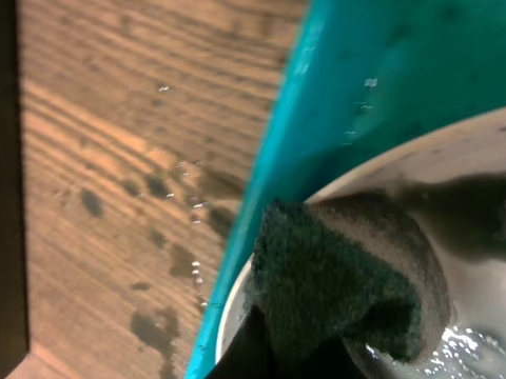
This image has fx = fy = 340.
The wooden table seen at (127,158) — depth? Answer in cm. Return JSON. Answer: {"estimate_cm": 11.8}
The dark green sponge — depth? Answer in cm. Return JSON. Answer: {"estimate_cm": 6.8}
For a 6.9 centimetres opening, is the dark green sponge narrow enough? Return JSON. Answer: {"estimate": true}
